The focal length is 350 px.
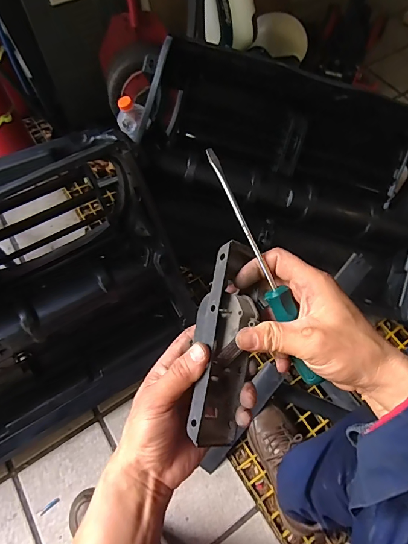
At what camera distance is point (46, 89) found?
3.644 ft

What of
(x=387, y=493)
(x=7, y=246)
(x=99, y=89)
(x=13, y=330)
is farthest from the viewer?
(x=99, y=89)

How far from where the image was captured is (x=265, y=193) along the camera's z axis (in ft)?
2.88

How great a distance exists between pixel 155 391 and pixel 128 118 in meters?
0.91

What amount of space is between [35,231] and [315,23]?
5.244ft

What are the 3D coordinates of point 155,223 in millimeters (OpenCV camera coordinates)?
(-97, -97, 692)

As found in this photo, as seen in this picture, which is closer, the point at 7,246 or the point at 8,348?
the point at 8,348

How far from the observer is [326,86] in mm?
903

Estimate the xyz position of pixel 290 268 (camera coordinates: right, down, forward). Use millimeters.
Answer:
(78, -3, 314)

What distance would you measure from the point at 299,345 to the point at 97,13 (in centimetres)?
116.2

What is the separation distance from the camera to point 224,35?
40.26 inches

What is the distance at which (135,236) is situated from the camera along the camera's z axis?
78.8cm

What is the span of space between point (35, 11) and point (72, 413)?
1064 mm

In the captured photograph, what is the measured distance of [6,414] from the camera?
2.674 feet

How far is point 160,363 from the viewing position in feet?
1.14

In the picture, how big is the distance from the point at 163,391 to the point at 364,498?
0.648 ft

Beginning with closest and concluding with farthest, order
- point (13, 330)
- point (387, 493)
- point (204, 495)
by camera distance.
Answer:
point (387, 493)
point (13, 330)
point (204, 495)

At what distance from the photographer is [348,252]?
93.2cm

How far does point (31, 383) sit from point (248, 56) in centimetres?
94.9

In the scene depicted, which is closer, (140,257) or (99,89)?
(140,257)

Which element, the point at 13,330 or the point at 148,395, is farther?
the point at 13,330

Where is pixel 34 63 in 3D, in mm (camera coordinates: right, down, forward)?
(-509, -624, 1041)

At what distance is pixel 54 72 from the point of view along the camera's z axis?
42.53 inches
